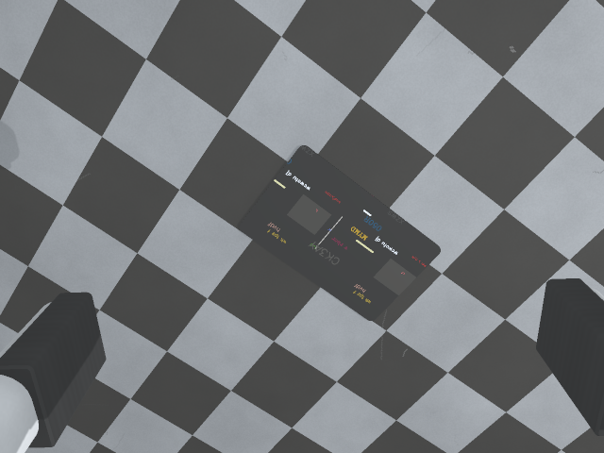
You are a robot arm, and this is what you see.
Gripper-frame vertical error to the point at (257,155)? 1.2 cm up
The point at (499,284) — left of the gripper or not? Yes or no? no
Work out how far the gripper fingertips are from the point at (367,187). 12.2 cm
